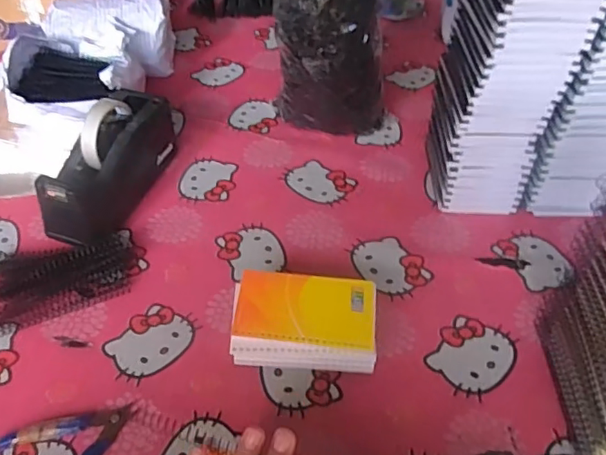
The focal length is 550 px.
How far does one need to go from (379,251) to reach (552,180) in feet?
0.705

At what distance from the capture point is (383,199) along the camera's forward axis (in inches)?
28.13

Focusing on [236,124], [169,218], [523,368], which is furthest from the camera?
[236,124]

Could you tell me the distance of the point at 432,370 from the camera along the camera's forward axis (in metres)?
0.542

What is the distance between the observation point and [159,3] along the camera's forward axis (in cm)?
84.8

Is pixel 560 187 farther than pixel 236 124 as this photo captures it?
No

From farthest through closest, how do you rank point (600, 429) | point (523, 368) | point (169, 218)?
1. point (169, 218)
2. point (523, 368)
3. point (600, 429)

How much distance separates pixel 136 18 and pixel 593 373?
756 mm

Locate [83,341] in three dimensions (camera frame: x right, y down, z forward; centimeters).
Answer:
(-22.5, 11.7, 55.0)

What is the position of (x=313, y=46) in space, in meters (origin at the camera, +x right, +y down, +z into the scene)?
(0.012, -0.214, 0.654)

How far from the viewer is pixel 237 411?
0.503 metres

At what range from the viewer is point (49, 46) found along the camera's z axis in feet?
2.629

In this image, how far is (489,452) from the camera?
488 millimetres

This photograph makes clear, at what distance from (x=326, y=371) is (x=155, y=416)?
166 mm

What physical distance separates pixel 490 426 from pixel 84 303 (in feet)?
1.387

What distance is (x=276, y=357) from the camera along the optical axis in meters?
0.510

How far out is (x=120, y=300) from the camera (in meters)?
0.588

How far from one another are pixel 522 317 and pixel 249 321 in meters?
0.285

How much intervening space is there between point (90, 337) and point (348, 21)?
453 millimetres

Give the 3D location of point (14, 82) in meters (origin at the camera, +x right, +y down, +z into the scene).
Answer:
(-0.426, -0.214, 0.784)

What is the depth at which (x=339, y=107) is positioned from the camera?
74.5 centimetres

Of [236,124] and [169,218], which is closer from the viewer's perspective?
[169,218]

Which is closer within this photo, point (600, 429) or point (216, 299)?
point (600, 429)
